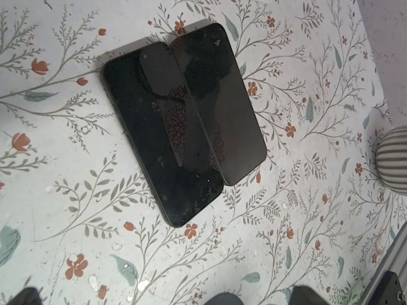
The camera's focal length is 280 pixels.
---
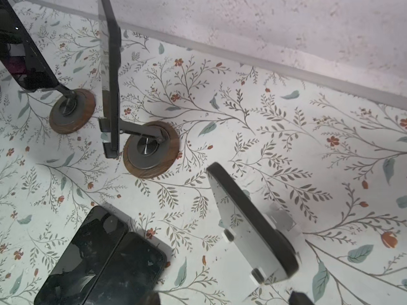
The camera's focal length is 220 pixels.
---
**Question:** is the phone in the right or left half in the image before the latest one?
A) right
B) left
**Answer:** B

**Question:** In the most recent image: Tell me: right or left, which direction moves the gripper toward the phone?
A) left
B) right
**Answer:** A

